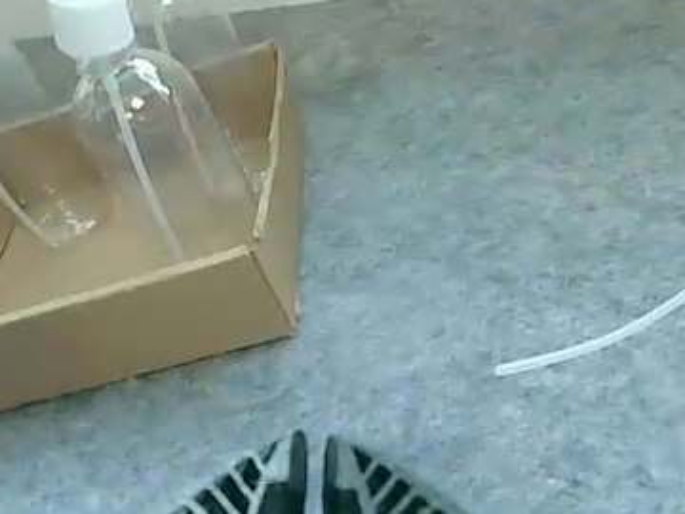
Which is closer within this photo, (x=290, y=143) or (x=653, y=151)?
(x=653, y=151)

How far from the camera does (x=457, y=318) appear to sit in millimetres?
278

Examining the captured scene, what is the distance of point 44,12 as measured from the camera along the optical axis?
586mm

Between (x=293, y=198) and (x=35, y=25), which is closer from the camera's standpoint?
(x=293, y=198)

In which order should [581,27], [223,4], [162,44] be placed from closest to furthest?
[162,44]
[581,27]
[223,4]

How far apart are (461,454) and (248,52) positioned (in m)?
0.215

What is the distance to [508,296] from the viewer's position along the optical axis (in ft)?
0.910

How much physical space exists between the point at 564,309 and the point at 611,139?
8.7cm

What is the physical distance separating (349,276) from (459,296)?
0.151 feet

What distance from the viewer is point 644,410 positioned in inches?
9.00

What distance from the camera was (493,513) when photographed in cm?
22.1

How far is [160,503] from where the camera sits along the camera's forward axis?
26.1 cm

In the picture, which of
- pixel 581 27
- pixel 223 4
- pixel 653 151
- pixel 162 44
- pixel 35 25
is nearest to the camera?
pixel 653 151

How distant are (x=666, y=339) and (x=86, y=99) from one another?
190 millimetres

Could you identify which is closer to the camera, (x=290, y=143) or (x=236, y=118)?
(x=290, y=143)

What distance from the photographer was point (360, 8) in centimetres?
47.6

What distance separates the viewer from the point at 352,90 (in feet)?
1.353

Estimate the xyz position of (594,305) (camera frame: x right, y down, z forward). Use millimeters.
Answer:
(78, 15, 262)

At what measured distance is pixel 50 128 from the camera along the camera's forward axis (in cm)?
40.0

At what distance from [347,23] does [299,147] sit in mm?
126

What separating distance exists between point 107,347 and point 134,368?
1.4 cm

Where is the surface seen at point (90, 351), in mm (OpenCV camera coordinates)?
(-86, 32, 296)

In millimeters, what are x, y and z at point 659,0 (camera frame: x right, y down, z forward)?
(140, -113, 380)
